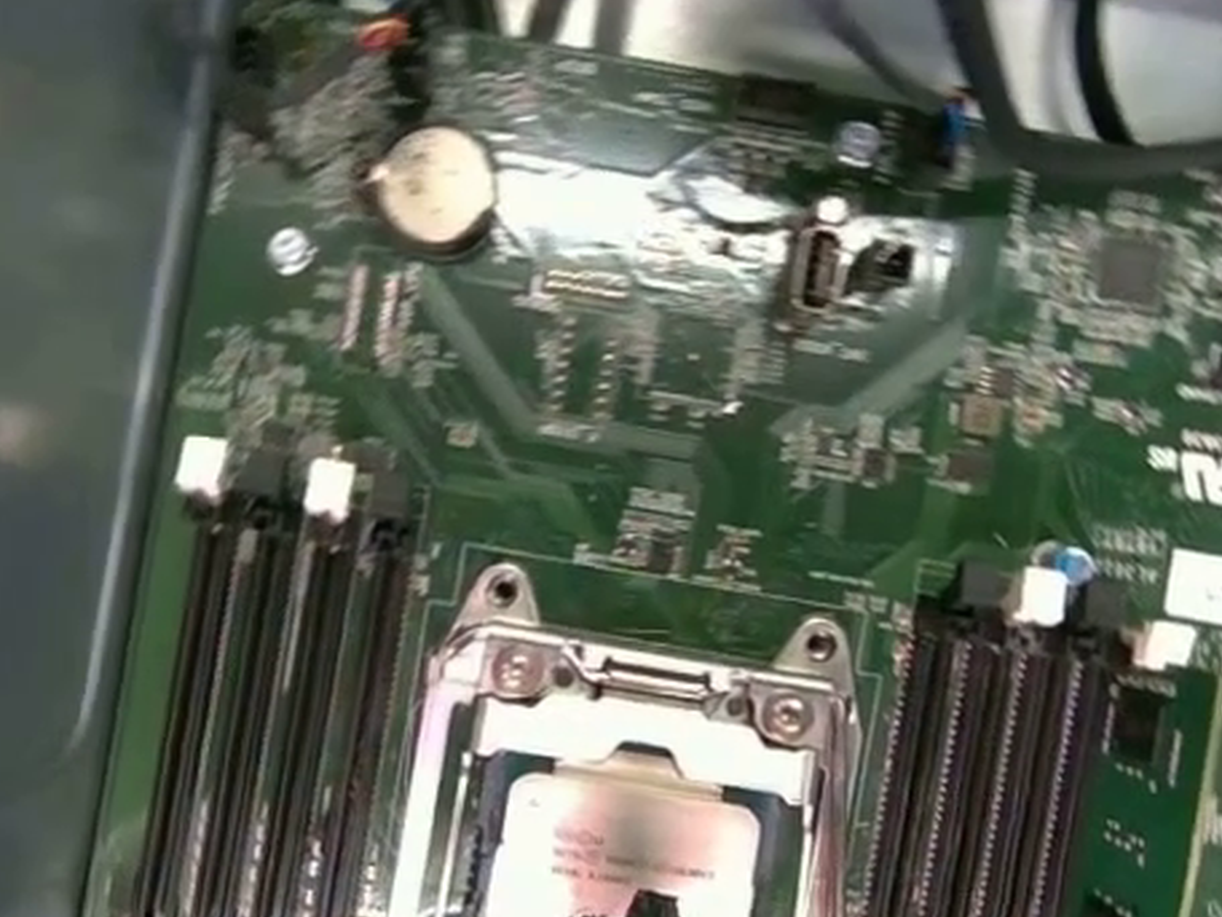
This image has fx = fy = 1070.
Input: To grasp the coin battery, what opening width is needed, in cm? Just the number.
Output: 2.2
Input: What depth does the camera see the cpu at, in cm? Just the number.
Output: 17.8
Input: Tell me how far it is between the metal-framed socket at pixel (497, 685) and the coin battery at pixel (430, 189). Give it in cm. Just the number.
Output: 8.5
